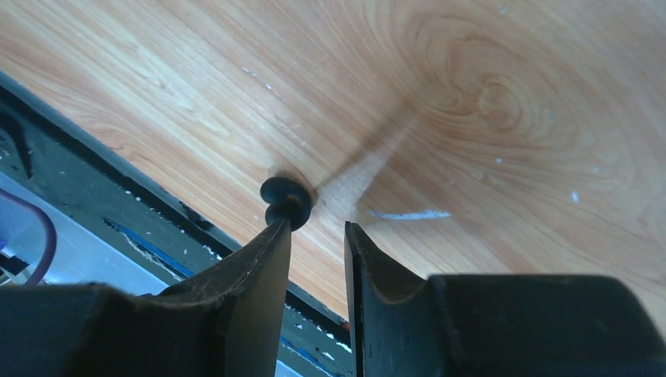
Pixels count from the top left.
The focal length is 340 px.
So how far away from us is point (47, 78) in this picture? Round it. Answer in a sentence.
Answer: In camera coordinates, point (47, 78) has a depth of 0.18 m.
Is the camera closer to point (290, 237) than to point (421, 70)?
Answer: Nope
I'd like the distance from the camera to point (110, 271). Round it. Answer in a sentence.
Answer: Point (110, 271) appears at a camera distance of 0.38 m.
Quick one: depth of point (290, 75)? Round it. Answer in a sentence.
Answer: The distance from the camera to point (290, 75) is 0.12 m.
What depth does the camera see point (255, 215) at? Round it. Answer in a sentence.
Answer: In camera coordinates, point (255, 215) has a depth of 0.18 m.
